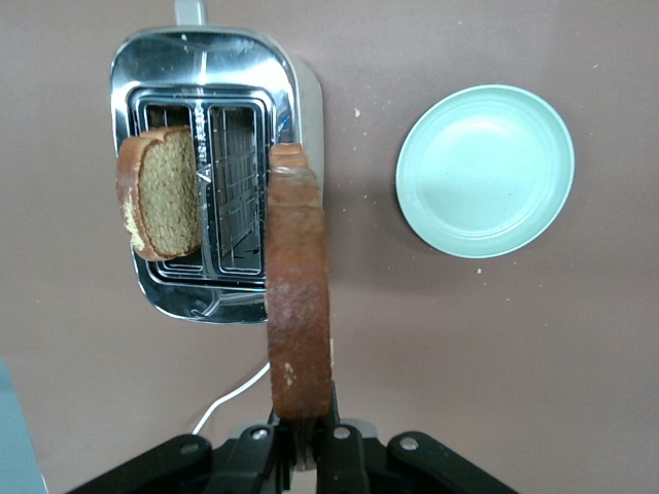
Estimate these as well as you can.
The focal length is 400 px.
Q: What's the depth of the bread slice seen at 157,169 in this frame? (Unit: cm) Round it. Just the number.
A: 30
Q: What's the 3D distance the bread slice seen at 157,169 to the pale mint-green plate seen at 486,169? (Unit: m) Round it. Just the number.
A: 0.36
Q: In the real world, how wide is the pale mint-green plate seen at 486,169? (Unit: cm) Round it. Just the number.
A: 20
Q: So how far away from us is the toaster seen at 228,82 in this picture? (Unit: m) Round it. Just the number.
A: 0.30
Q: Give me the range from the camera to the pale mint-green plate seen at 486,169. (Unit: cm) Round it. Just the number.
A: 47
